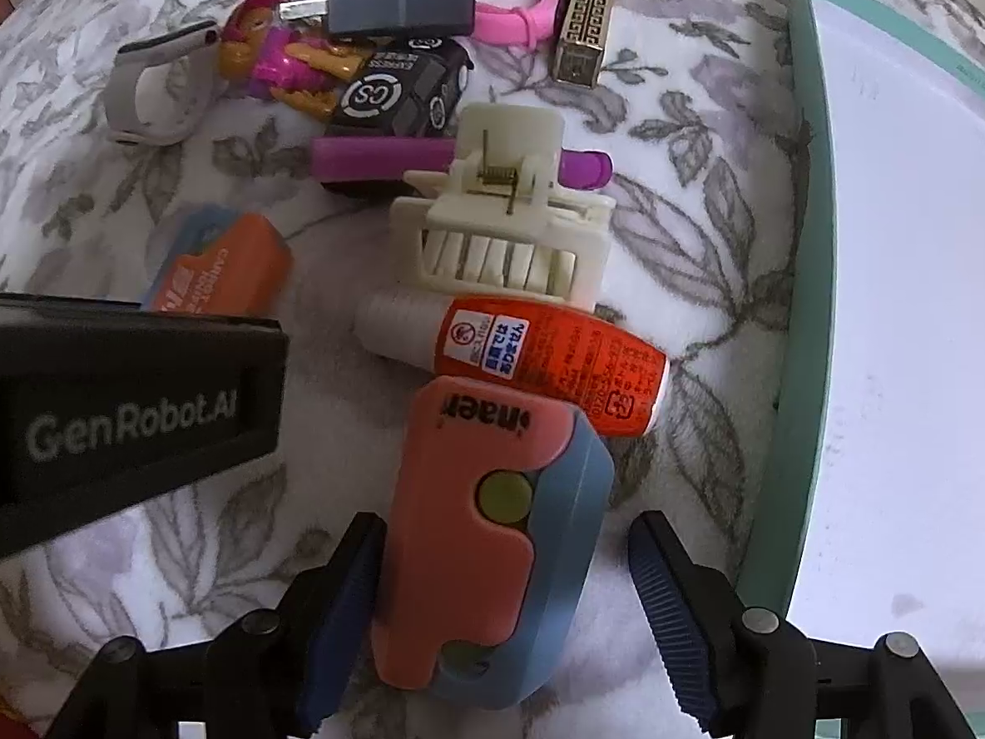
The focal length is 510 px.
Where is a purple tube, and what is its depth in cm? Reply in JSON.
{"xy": [339, 160], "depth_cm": 11.2}
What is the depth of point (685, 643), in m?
0.08
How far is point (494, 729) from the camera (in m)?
0.11
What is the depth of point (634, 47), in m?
0.17
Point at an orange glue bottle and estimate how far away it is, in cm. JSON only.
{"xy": [552, 351], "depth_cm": 11.3}
